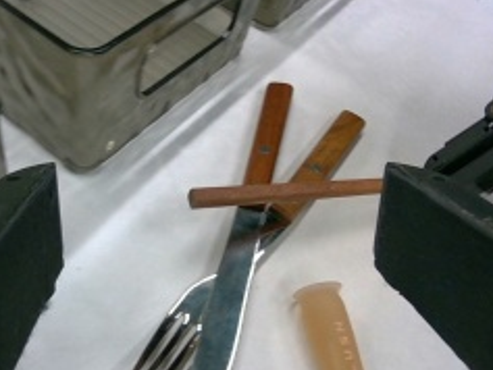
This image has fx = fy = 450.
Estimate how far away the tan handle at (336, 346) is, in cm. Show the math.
Actual size ≈ 1.9 cm
Edges: (311, 354), (357, 341)
Size in the image = √((357 - 311)² + (354 - 341)²) = 48 px
Depth = focal length · actual size / size in the image = 450 · 1.9 / 48 = 17.8 cm
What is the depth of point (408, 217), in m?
0.086
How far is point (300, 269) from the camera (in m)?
0.210
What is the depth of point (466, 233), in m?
0.073
